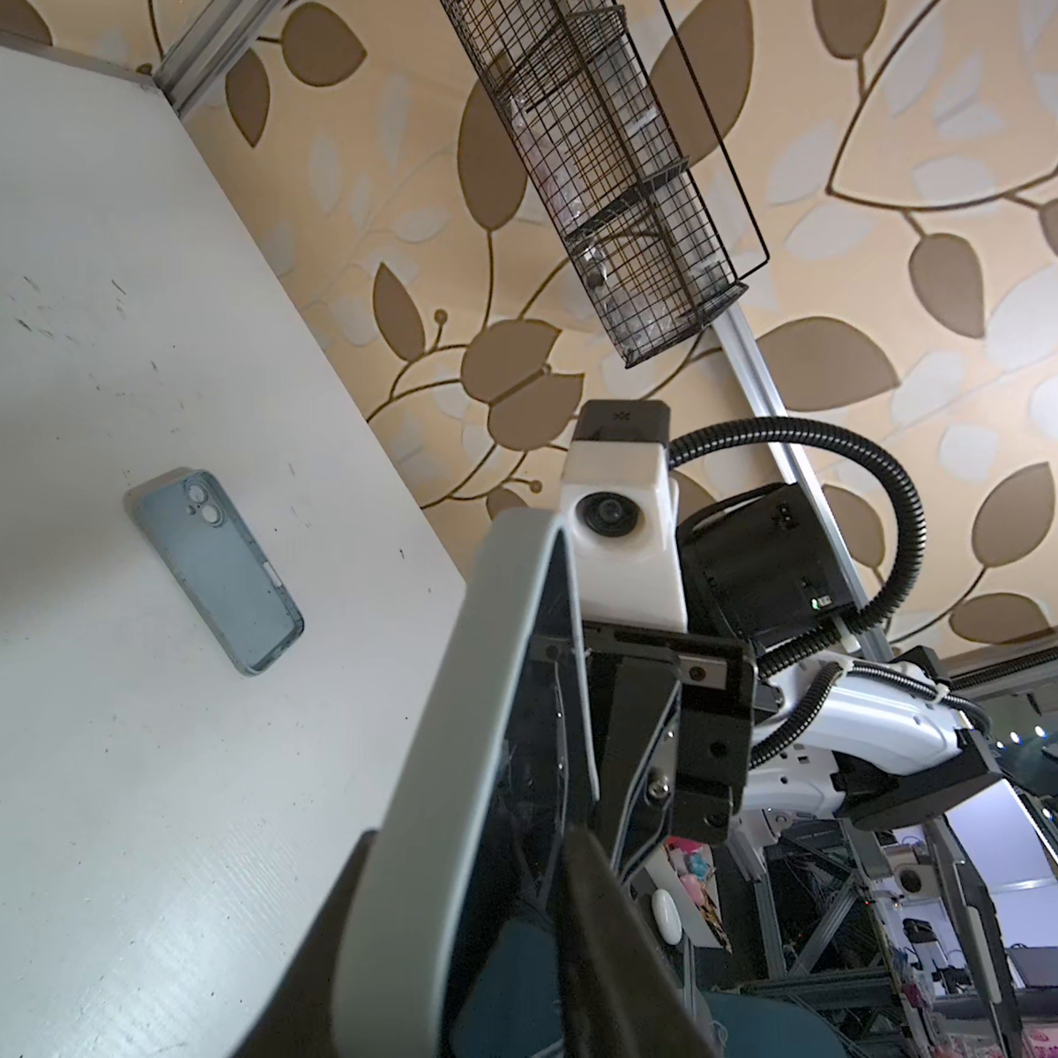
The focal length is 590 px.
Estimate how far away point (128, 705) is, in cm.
36.5
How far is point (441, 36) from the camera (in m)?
0.613
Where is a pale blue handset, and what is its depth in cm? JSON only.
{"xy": [196, 531], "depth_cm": 45.1}
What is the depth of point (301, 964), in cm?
6.7
